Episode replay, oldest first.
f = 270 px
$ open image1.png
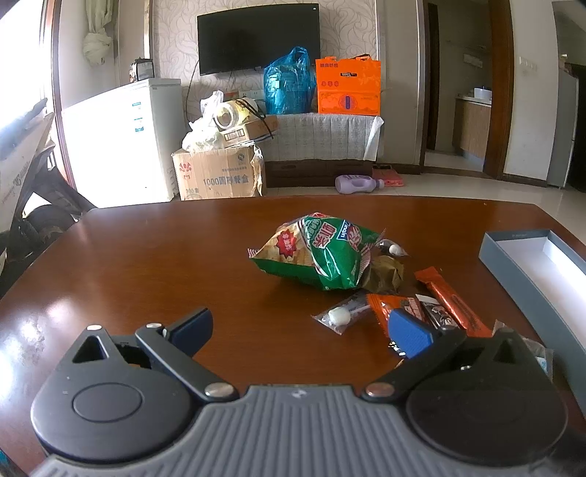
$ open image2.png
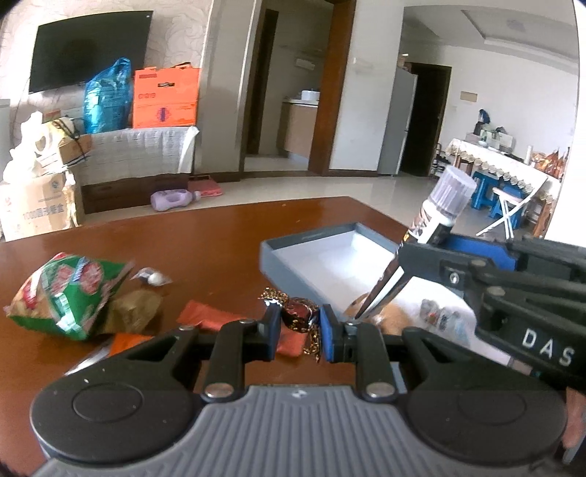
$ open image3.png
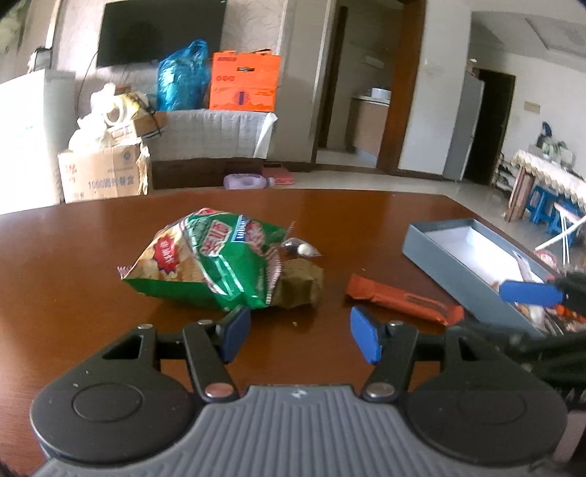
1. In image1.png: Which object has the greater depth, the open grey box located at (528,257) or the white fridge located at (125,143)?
the white fridge
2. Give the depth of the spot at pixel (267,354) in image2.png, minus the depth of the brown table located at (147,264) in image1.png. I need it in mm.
-248 mm
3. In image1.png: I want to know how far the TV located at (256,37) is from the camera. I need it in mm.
around 1580 mm
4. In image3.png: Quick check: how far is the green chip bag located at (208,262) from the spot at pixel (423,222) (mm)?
around 271 mm
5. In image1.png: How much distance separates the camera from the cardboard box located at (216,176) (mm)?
around 1414 mm
